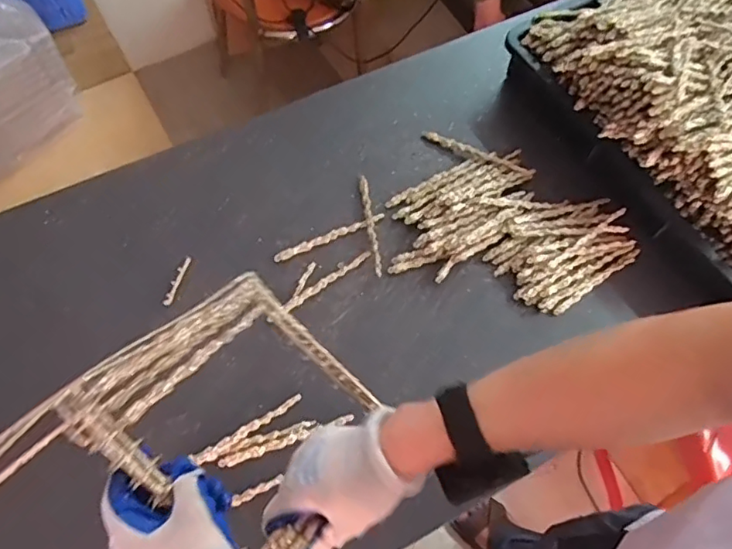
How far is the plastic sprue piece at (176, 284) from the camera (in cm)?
72.4
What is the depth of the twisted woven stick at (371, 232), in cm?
76.2
